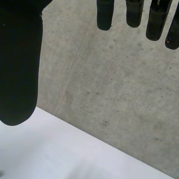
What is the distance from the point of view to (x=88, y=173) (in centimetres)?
51.6

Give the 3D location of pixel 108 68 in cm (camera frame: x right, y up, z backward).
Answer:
(7.3, 7.9, -68.2)

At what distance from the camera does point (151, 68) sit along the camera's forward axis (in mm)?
639

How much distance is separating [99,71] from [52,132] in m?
0.284

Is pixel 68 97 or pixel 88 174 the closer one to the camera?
pixel 88 174

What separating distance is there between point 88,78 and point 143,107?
238 millimetres

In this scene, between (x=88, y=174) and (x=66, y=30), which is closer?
(x=88, y=174)

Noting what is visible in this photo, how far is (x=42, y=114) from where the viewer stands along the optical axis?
73.7cm

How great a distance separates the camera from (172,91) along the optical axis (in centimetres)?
62.7

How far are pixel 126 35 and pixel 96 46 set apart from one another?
0.390 ft

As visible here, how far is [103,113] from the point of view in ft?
2.324

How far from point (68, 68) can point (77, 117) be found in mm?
203

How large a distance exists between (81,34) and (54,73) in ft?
0.641

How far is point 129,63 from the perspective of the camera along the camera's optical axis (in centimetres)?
65.9

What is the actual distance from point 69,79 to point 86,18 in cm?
24.4

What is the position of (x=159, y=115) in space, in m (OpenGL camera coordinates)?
(0.260, -0.095, -0.650)

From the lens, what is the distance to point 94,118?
72.1 cm

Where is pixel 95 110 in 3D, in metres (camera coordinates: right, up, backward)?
(0.023, -0.082, -0.716)

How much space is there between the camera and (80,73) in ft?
2.345

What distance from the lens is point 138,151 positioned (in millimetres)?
687
